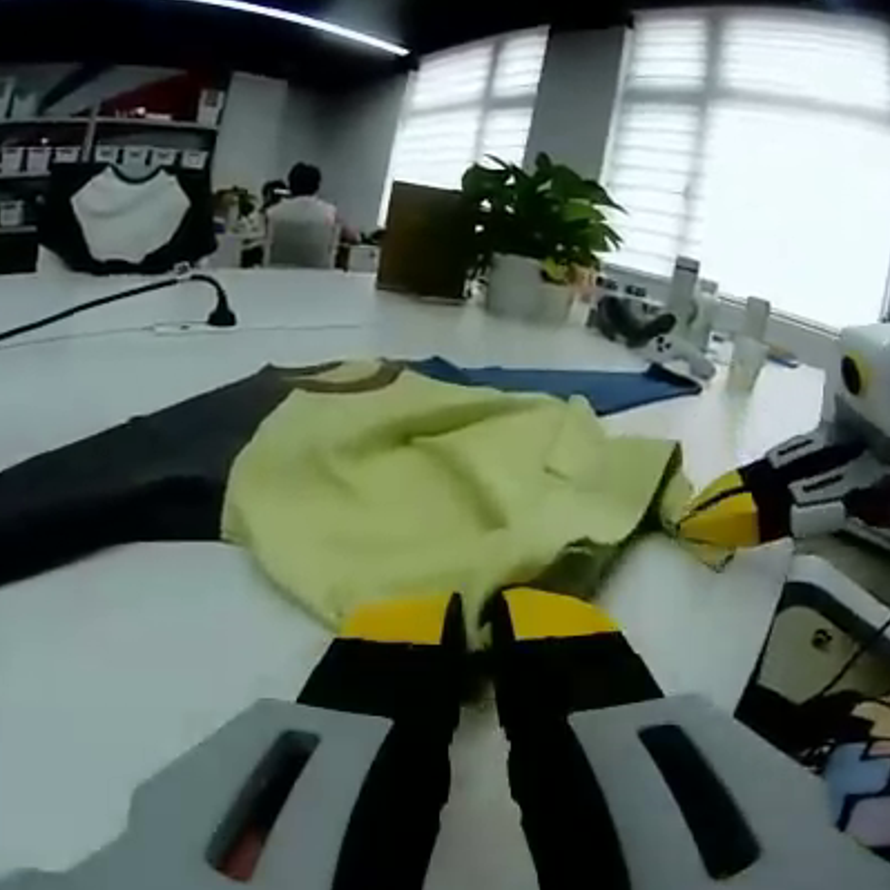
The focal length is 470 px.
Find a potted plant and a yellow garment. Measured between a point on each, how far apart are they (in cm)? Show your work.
Potted plant: at (543, 230), depth ≈ 94.5 cm
Yellow garment: at (404, 487), depth ≈ 24.8 cm
Difference in the image plane ≈ 40.8 cm
Depth difference = 94.5 - 24.8 = 69.7 cm
Straight-line distance = √(difference in the image plane² + depth difference²) = √(40.8² + 69.7²) = 80.8 cm
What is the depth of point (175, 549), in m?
0.161
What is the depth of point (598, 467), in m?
0.296
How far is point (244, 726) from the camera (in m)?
0.048
